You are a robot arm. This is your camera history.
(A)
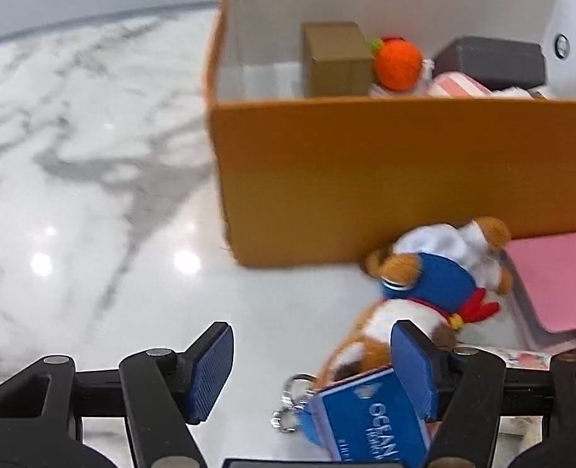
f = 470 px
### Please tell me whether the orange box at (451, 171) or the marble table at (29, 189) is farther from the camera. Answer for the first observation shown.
The marble table

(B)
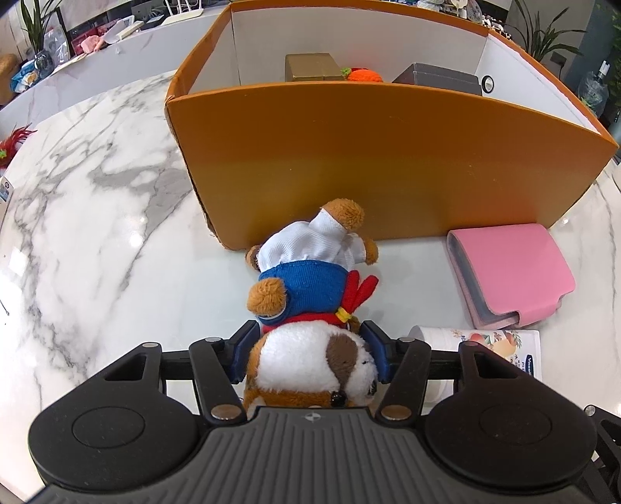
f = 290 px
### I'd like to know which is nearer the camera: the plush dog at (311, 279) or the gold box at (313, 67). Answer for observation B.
The plush dog

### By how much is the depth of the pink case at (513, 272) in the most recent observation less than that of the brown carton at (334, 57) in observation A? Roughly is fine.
15 cm

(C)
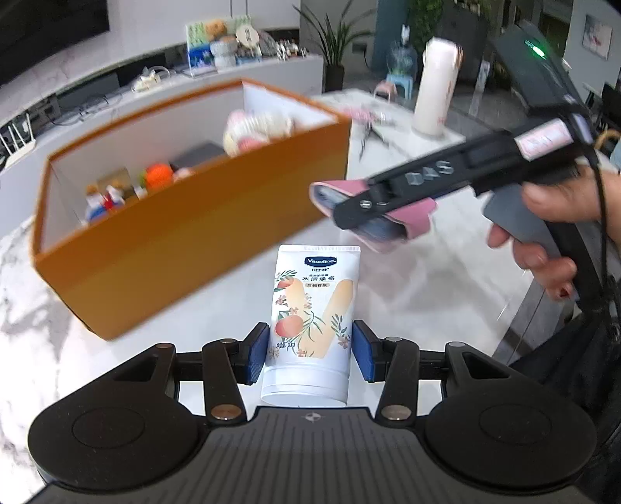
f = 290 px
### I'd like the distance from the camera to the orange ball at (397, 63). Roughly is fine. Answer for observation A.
Roughly 35 cm

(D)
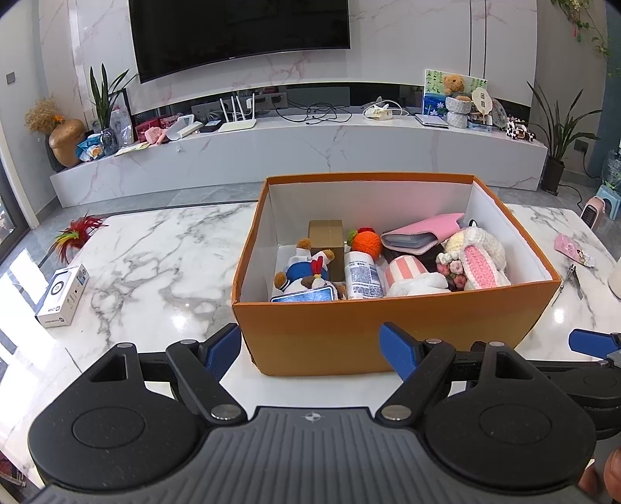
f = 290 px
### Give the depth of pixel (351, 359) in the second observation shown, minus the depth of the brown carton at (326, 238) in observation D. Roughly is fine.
-22 cm

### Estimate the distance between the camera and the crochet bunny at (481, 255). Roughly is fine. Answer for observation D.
Roughly 23 cm

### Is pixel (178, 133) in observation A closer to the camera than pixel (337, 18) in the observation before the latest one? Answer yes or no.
Yes

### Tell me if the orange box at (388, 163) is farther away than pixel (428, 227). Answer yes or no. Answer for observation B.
No

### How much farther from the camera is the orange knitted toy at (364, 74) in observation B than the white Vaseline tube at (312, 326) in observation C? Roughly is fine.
12 cm

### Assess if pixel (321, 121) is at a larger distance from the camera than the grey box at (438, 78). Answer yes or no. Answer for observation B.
No

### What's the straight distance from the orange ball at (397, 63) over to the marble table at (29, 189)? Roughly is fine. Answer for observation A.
Roughly 31 cm

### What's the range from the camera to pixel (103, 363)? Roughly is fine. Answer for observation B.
Roughly 15 cm

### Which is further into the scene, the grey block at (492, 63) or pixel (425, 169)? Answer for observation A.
The grey block at (492, 63)

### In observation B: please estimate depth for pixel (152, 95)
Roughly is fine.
Roughly 31 cm

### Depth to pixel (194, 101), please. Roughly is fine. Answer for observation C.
Roughly 32 cm

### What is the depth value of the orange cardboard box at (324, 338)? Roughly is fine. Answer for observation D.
Roughly 22 cm

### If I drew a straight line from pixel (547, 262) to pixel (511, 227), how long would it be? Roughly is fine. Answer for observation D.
Roughly 7 cm

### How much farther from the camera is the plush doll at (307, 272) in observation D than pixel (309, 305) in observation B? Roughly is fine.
15 cm

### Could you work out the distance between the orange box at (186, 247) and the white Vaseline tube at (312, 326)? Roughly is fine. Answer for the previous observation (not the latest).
Roughly 12 cm

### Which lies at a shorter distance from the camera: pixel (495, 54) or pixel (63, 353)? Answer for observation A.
Pixel (63, 353)

